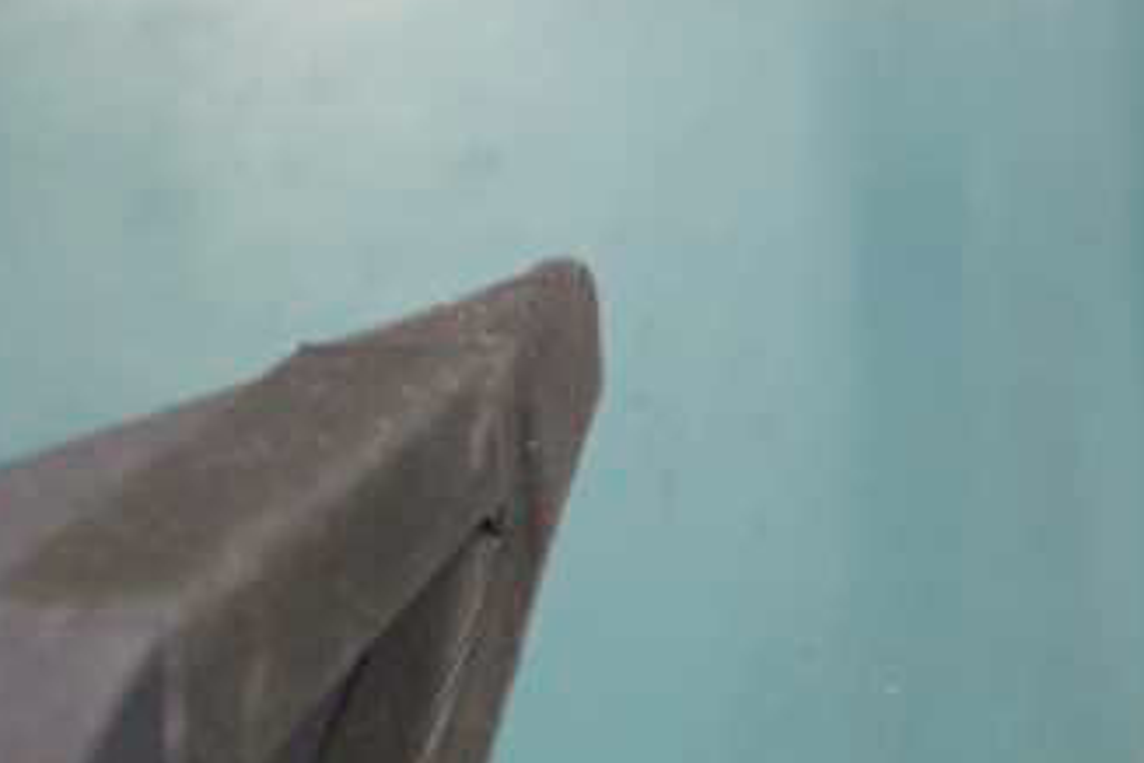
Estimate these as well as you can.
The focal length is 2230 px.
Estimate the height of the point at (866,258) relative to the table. About 0.0 inches.
